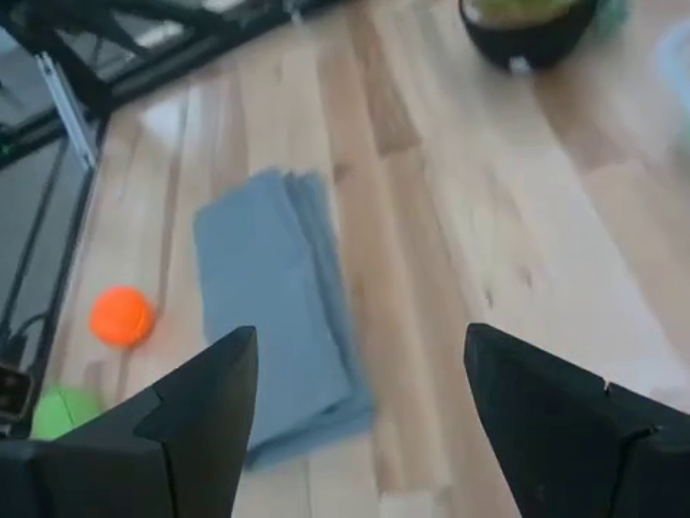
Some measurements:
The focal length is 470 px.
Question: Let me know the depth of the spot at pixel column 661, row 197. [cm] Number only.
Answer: 30.3

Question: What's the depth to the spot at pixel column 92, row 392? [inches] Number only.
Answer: 15.7

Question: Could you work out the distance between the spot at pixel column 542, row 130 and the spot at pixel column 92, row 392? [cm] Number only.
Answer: 43.4

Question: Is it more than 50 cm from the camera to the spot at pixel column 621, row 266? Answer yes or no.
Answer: no

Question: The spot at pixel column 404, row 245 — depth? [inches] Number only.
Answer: 14.0

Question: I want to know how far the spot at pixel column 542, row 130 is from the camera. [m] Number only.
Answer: 0.362

